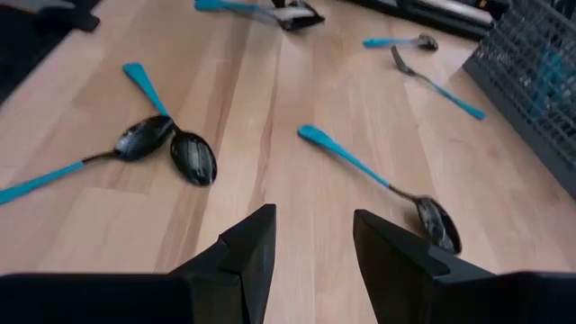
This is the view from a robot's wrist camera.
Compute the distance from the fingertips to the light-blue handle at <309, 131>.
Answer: ~20.7 centimetres
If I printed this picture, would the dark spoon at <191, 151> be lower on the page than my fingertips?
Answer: no
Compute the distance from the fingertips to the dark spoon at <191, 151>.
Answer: ~17.0 centimetres
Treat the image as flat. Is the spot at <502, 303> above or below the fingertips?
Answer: below
